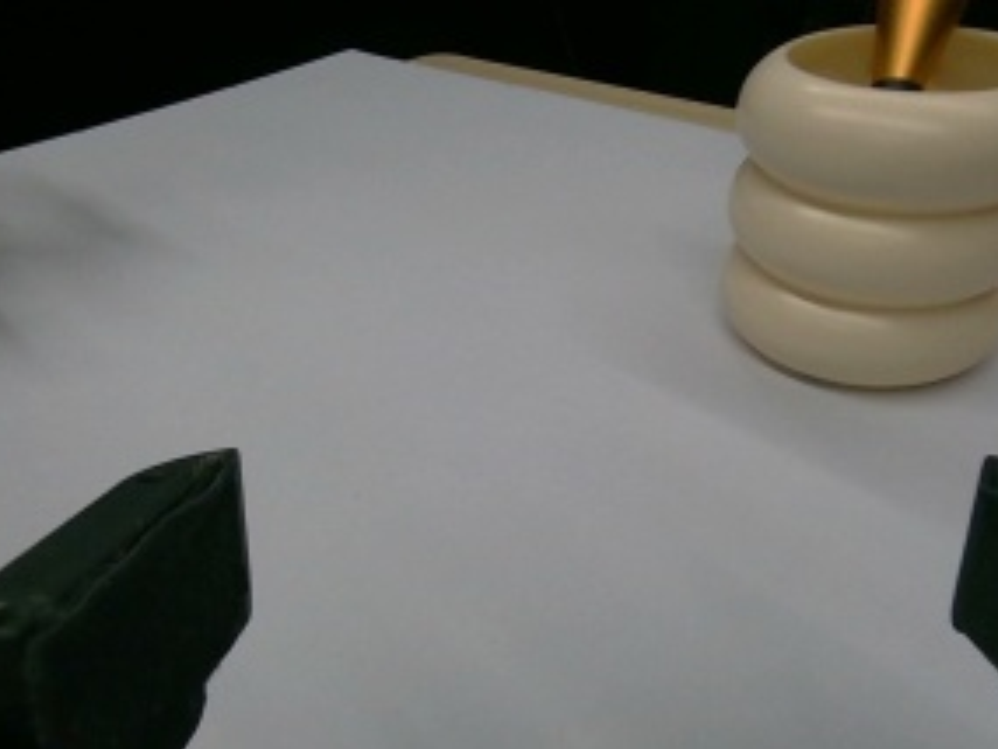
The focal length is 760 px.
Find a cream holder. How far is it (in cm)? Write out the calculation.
Position in the image: (887, 208)
Endpoints: (892, 385), (915, 92)
Apparent size = √((915 − 892)² + (385 − 92)²) = 294 px
Actual size ≈ 9.2 cm
Distance = focal length × actual size / apparent size = 760 × 9.2 / 294 = 23.8 cm
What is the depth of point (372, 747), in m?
0.179
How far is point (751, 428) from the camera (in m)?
0.255
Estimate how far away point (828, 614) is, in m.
0.197
